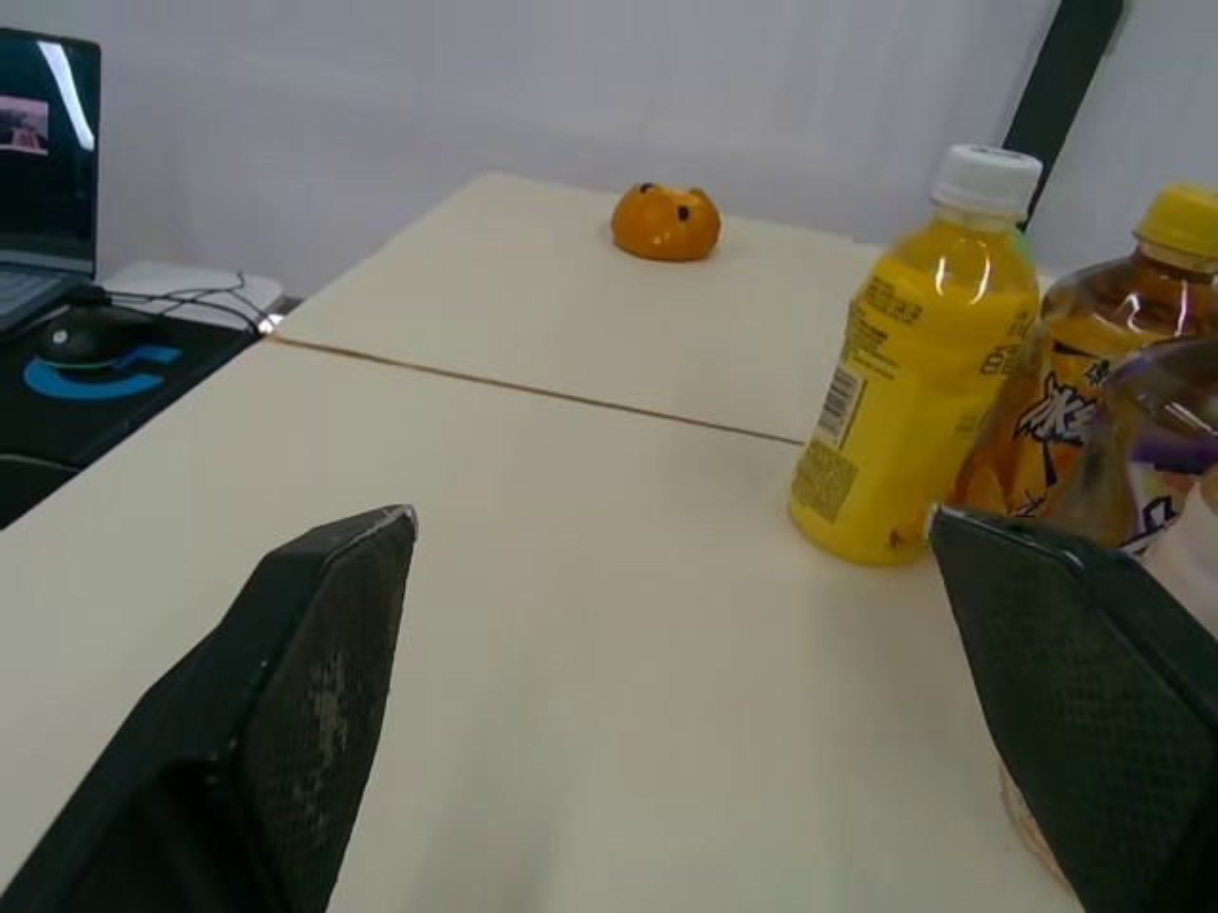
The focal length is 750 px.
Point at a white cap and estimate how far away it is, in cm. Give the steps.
Position in the image: (992, 181)
Opposite edges: (941, 167), (1034, 193)
Apparent span = sqrt((1034 - 941)**2 + (193 - 167)**2) = 97 px
True span ~ 3.0 cm
Depth = focal length * true span / apparent span = 750 * 3.0 / 97 = 23.2 cm
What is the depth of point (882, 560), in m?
0.30
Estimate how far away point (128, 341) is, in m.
0.65
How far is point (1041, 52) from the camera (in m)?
0.72
